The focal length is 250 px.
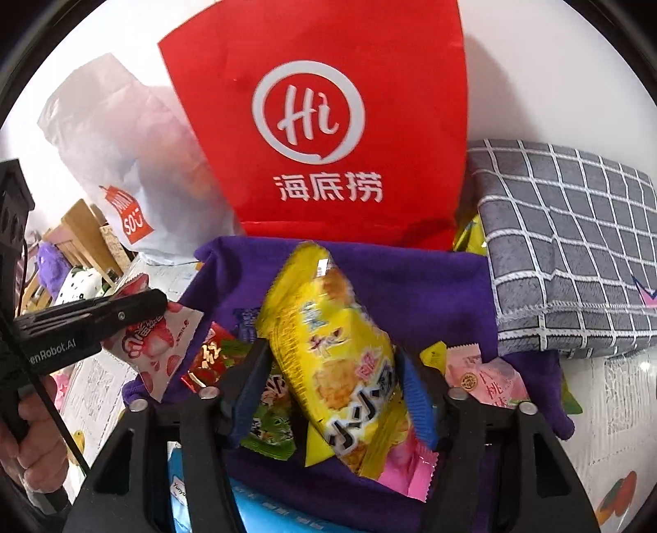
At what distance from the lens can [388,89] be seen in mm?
124

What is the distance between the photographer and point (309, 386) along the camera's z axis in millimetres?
90

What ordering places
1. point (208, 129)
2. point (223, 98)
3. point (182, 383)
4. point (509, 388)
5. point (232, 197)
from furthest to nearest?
point (232, 197) → point (182, 383) → point (208, 129) → point (223, 98) → point (509, 388)

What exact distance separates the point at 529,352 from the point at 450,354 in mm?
61

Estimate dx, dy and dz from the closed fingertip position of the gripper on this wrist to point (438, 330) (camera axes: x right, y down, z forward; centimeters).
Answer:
(8.4, 0.5, 6.1)

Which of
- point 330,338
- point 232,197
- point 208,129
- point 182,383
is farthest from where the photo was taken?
point 232,197

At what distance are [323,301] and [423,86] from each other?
0.14m

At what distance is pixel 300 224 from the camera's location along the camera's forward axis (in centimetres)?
24.3

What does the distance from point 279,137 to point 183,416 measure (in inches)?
7.42

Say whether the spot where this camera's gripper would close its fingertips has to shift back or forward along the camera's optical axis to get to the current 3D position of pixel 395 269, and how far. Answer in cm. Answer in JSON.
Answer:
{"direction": "forward", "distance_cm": 9.0}

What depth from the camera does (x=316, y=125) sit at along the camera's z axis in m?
0.16

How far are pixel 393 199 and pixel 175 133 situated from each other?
0.25 metres

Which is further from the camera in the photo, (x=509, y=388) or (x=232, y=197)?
(x=232, y=197)

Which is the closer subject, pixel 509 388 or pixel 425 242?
pixel 509 388

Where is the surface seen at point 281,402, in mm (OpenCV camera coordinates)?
(-33, 79, 147)

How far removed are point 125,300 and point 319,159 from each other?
16.9cm

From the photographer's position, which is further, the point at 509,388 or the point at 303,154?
the point at 303,154

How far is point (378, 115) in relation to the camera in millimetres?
140

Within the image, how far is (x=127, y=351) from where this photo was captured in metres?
0.11

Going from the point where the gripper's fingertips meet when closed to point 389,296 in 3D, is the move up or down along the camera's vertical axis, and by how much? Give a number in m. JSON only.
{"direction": "up", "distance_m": 0.021}

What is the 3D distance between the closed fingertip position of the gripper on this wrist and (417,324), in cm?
9.7

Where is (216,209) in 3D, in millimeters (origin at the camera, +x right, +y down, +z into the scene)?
(-140, -84, 271)

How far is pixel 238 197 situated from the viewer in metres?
0.24

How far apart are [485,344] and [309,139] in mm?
207

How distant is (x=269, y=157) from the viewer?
0.618 ft

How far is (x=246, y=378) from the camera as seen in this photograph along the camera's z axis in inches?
3.26

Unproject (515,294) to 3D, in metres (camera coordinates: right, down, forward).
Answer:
(0.128, 0.011, 0.144)
